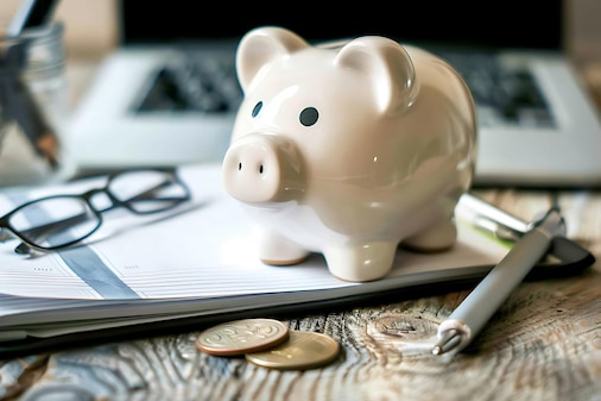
**Question:** Planning a pinch grasp on the silver pen: how wide is it? (Unit: centimeters) Tell me briefly.
**Answer:** The width of the silver pen is 1.3 centimeters.

**Question:** I need to know which of the silver pen and the glass jar is farther from the camera. Use a full sentence.
**Answer:** Comparing the glass jar and the silver pen, the more distant object is the glass jar.

**Question:** Say which is more distant from the camera: the eyeglasses or the laptop keyboard. Use a full sentence.
**Answer:** Measured from the camera, the farther of the eyeglasses and the laptop keyboard is the laptop keyboard.

**Question:** I'm wondering whether the piggy bank @ 348,149 is less wide than 20 centimeters.
**Answer:** Yes.

